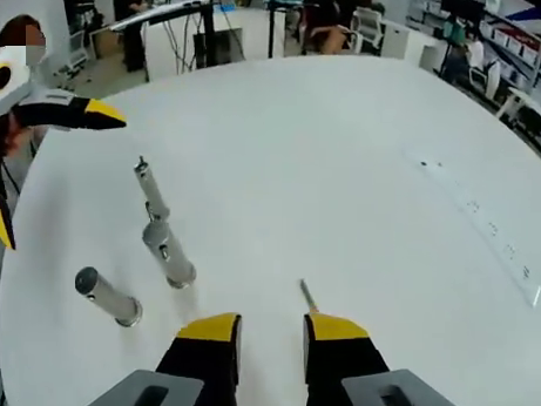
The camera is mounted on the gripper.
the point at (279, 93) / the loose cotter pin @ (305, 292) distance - 357 millimeters
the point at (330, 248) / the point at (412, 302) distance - 91 millimeters
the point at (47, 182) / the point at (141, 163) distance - 235 millimeters
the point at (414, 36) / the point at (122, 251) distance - 3596 millimeters
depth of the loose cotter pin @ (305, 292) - 185 millimeters
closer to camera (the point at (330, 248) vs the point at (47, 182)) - the point at (330, 248)
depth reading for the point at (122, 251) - 199 millimeters
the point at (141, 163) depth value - 185 millimeters
